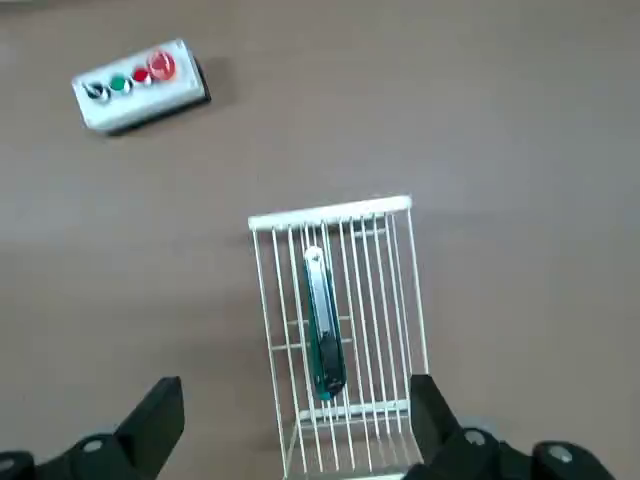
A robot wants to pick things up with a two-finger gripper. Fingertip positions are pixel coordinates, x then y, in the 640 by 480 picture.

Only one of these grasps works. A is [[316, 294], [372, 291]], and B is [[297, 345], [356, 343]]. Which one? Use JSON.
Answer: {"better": "B", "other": "finger_hits_object"}

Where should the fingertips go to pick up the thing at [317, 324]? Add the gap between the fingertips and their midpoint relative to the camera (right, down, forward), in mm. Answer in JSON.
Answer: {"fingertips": [[302, 323], [346, 319]], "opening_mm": 61, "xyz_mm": [4, 111, 537]}

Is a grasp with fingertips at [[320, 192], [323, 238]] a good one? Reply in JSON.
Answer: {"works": true}

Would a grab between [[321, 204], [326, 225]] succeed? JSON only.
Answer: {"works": true}

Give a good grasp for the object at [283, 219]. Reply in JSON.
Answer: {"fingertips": [[327, 199], [331, 228]]}

